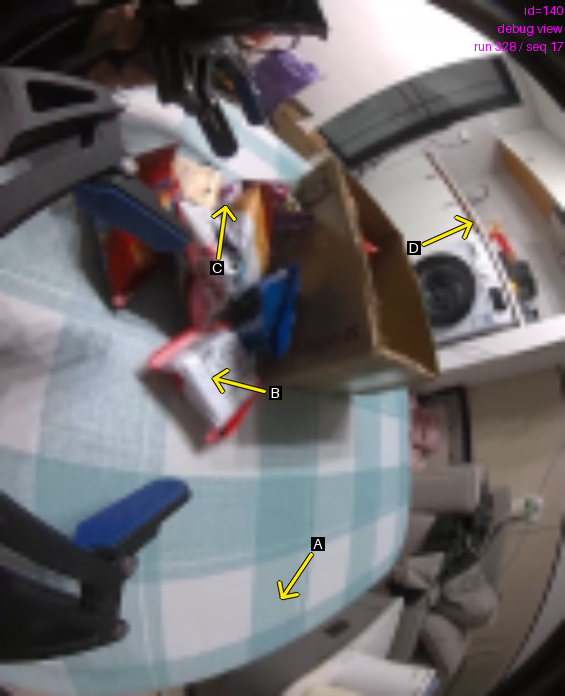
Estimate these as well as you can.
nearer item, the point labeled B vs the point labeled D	The point labeled B
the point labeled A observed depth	201mm
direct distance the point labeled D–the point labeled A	2503mm
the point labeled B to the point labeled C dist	144mm
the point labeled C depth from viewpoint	211mm
